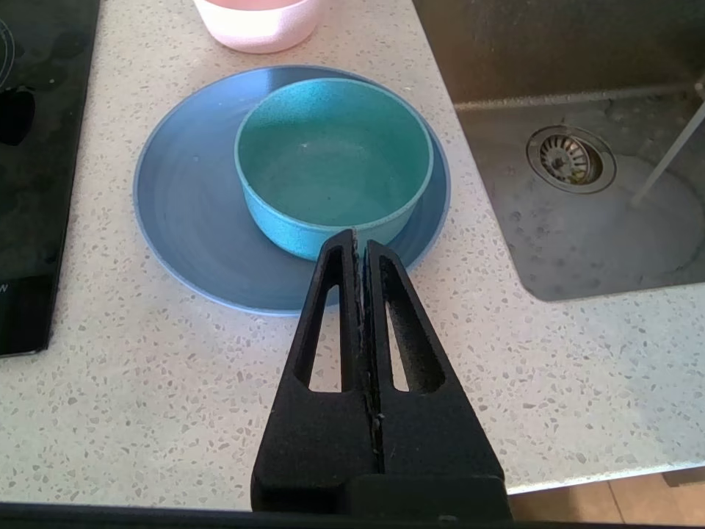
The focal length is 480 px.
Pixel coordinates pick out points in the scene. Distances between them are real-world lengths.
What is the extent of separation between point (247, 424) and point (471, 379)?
0.403 ft

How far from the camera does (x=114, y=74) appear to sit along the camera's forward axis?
1.187 feet

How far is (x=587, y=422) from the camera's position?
0.261m

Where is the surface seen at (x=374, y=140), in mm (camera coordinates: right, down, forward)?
(13, -81, 316)

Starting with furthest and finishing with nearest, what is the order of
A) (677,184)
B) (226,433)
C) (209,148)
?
(677,184) > (209,148) > (226,433)

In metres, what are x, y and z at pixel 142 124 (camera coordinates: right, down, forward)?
(-0.154, -0.102, 0.337)

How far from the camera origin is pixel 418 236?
28.4 centimetres

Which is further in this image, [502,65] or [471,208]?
[502,65]

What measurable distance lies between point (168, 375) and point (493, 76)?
60.8cm

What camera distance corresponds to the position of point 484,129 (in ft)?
2.194

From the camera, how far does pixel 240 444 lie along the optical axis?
23.5cm

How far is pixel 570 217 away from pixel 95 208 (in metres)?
0.532

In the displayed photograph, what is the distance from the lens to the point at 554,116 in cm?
69.1

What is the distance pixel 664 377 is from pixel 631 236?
372mm

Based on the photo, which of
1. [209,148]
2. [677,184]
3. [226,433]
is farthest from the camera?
[677,184]

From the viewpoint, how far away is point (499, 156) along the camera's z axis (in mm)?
647

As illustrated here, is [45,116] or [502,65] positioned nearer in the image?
[45,116]

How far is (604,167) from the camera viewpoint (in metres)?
0.654

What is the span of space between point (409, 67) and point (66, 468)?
0.366m

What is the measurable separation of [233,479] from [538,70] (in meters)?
0.669

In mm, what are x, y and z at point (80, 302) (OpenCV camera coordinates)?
(-158, 22, 263)

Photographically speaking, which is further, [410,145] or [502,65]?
[502,65]

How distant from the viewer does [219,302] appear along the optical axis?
255mm
